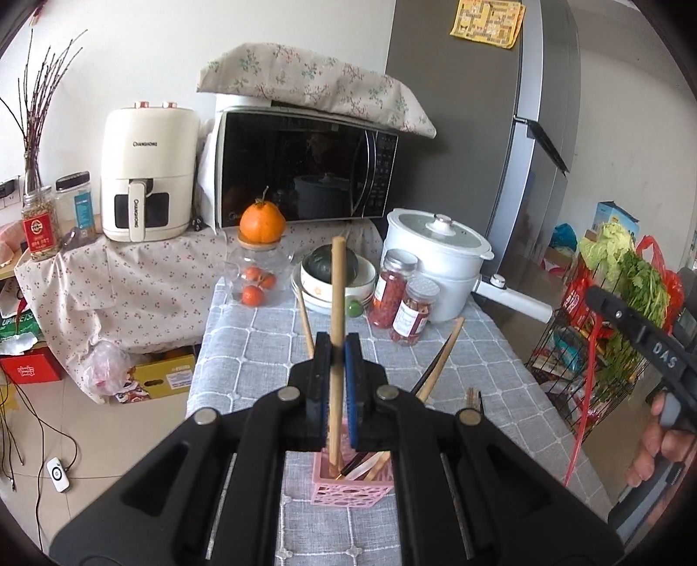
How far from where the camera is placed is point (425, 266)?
47.3 centimetres

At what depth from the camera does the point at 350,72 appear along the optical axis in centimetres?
45.9

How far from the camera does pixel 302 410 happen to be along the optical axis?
2.84 inches

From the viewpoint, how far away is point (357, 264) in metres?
0.536

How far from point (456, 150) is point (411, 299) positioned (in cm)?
53.1

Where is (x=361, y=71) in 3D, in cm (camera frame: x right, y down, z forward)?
(5.6, -45.3, 47.2)

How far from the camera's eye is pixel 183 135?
17.18 inches

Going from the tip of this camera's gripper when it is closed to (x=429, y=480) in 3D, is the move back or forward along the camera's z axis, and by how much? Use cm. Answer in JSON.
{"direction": "back", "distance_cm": 9.0}

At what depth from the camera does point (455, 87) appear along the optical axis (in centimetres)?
61.3

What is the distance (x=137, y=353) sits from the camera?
0.481 metres

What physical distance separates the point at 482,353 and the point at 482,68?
2.513 feet

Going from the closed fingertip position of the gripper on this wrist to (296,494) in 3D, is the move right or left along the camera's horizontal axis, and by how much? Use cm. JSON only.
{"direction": "left", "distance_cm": 4.4}

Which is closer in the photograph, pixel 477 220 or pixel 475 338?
pixel 475 338

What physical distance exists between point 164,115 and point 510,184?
82.1 cm

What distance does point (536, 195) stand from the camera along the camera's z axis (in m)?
0.624

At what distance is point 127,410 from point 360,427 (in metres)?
0.773

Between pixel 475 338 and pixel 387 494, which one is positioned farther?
pixel 475 338

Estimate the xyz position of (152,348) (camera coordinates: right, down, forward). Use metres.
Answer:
(-0.436, 0.177, 0.507)

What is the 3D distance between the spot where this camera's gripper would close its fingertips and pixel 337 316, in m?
0.014

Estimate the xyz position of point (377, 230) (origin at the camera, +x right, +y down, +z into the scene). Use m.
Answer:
(0.125, -0.135, 0.817)

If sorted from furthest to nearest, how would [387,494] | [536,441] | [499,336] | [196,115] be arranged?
[499,336]
[196,115]
[536,441]
[387,494]

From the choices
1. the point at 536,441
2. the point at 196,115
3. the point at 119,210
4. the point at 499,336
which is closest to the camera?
the point at 536,441

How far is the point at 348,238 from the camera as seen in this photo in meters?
0.766

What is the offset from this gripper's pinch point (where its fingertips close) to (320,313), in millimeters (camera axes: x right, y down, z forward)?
(-30, 41, 381)

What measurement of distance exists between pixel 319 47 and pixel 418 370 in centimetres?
98.3

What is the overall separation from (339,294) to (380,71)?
1057mm

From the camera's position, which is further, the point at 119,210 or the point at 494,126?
the point at 494,126
